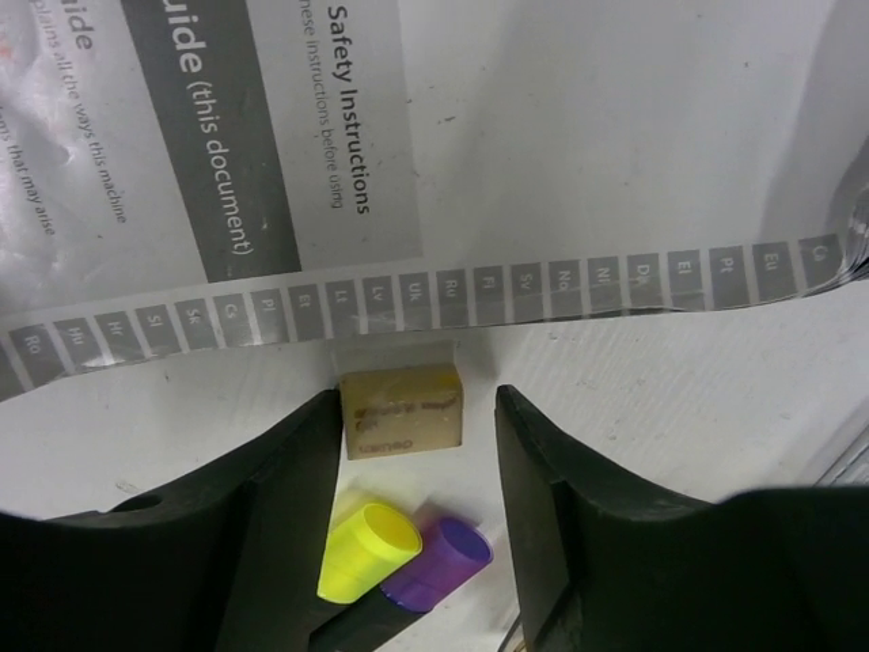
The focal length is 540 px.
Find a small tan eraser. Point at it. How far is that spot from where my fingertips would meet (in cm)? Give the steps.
Where the fingertips would meet: pixel (418, 399), depth: about 14.9 cm
Small tan eraser: pixel (402, 412), depth: about 14.4 cm
Forward = object depth - fingertip depth = 14.4 - 14.9 = -0.5 cm
Right of the fingertips: about -0.4 cm
Down from the fingertips: about 0.3 cm
Straight-line distance = sqrt(forward^2 + right^2 + down^2) = sqrt((-0.5)^2 + (-0.4)^2 + 0.3^2) = 0.7 cm
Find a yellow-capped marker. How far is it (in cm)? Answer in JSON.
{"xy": [367, 550], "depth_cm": 16.5}
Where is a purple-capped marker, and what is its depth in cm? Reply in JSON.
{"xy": [437, 564], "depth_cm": 17.7}
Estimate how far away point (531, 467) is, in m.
0.091
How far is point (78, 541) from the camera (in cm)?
4.3
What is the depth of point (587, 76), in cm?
9.9
